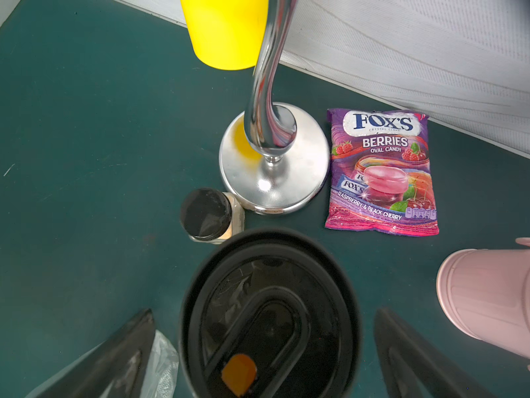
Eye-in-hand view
4.1 inches of clearance, enough for the black lid at (206, 209)?

Yes

How wide do my fingers need to spread to hold the bag at (383, 198)? (in inches) Just the number.

4.7

I'm trying to tell which is farther from the camera, the black lid at (206, 209) or the bag at (383, 198).

bag

